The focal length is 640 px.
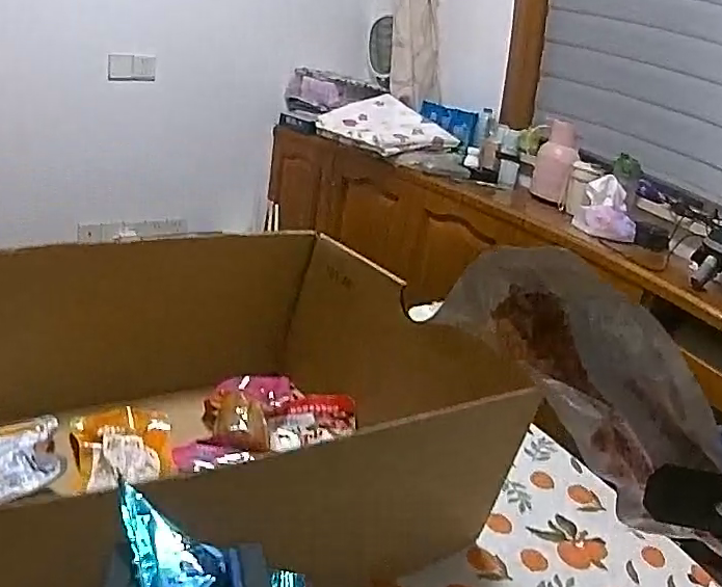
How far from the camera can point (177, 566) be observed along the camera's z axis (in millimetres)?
104

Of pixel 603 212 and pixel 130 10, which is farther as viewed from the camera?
pixel 130 10

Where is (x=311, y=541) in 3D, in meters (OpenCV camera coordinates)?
(-0.019, 0.109, 0.267)

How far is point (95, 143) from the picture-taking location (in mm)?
1994

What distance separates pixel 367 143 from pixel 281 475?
1.782 m

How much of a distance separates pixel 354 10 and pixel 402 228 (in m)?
1.074

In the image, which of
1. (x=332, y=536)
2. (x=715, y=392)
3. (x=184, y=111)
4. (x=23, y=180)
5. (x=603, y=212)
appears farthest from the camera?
(x=184, y=111)

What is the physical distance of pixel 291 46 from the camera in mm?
2324

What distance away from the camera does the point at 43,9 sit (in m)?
1.708

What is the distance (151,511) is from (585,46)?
2.105 m

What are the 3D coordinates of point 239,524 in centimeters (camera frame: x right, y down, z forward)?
(-4.5, 8.9, 23.2)

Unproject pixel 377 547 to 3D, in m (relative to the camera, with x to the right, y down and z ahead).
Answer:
(0.012, 0.127, 0.307)

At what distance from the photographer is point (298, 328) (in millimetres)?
505

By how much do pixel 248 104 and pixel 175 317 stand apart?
79.56 inches

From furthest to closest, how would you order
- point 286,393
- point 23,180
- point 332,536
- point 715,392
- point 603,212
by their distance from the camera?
point 23,180
point 603,212
point 715,392
point 286,393
point 332,536

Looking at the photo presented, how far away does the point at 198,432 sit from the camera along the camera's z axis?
426mm

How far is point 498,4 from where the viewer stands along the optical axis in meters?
2.019

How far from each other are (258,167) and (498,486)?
2.223 metres

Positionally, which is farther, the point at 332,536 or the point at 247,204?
the point at 247,204

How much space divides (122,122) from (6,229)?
0.538 m

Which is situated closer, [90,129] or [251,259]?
[251,259]

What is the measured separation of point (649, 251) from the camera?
1.564 m

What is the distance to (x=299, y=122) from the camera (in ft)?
7.422
